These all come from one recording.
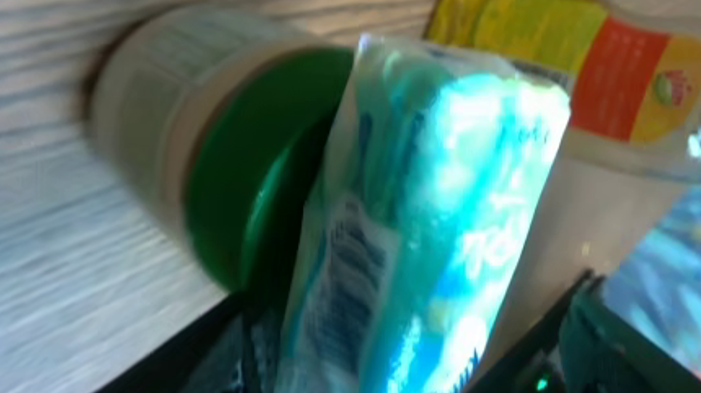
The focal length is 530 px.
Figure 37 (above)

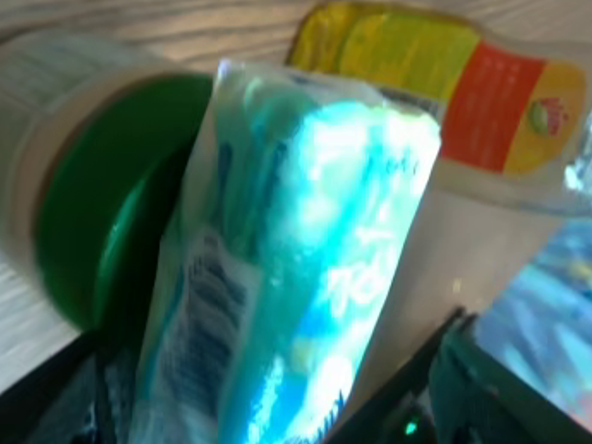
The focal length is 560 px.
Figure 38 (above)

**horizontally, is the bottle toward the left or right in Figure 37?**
right

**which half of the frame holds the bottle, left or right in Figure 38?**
right

